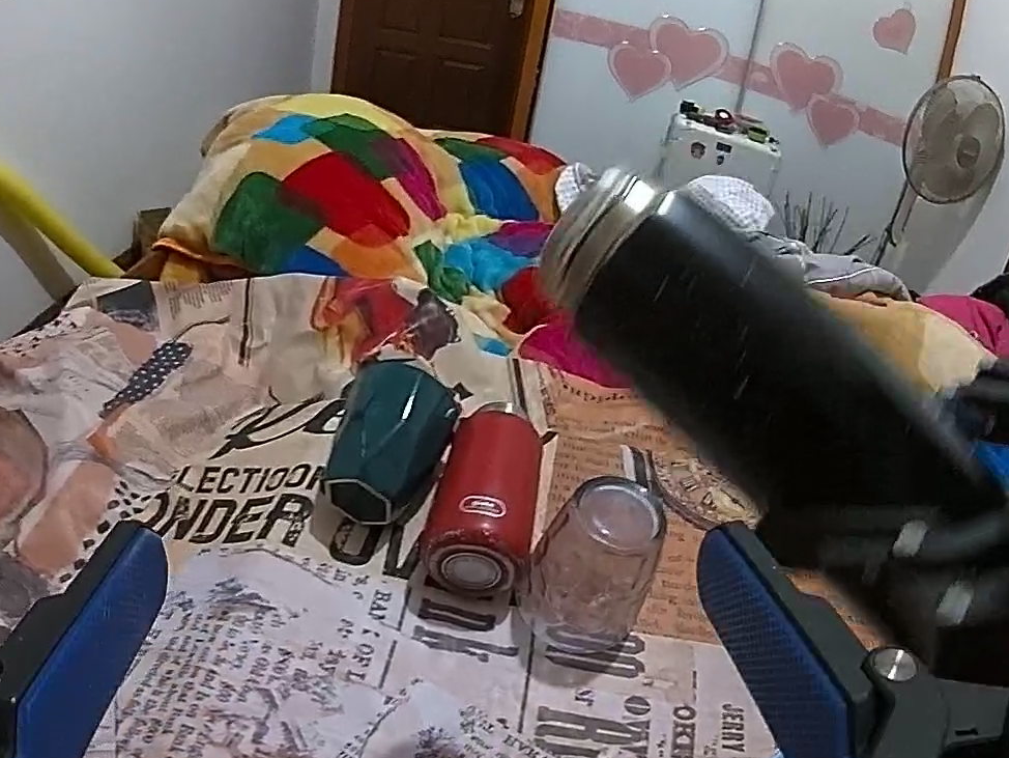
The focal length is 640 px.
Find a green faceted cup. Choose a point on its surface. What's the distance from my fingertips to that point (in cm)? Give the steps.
Where the fingertips would meet: pixel (430, 514), depth ~ 13.1 cm
Green faceted cup: pixel (385, 442), depth ~ 37.0 cm
Forward = object depth - fingertip depth = 37.0 - 13.1 = 23.9 cm
Right of the fingertips ~ -2.6 cm
Down from the fingertips ~ 2.0 cm
Total distance = sqrt(forward**2 + right**2 + down**2) = sqrt(23.9**2 + (-2.6)**2 + 2.0**2) = 24.1 cm
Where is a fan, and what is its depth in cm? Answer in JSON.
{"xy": [950, 146], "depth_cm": 131.3}
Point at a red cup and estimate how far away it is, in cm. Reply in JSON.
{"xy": [479, 514], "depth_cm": 32.8}
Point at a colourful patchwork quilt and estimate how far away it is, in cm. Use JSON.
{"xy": [370, 198], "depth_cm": 82.1}
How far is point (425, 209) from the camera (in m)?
0.904
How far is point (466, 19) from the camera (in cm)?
249.8
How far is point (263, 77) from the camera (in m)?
2.275
